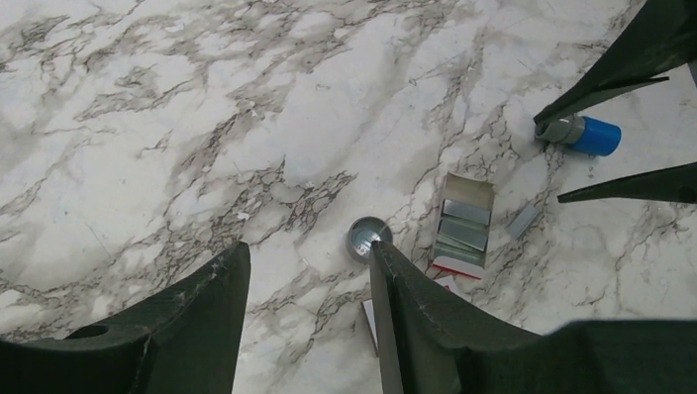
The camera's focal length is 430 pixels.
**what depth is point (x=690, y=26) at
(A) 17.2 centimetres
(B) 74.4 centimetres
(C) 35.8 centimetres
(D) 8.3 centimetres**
A

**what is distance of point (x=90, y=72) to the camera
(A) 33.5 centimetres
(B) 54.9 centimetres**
A

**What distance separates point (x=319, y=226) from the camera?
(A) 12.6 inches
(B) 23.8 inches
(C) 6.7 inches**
A

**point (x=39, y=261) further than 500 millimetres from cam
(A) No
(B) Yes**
A

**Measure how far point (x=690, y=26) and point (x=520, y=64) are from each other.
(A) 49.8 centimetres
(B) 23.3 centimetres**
B

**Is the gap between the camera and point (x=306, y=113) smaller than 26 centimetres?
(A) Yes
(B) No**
B

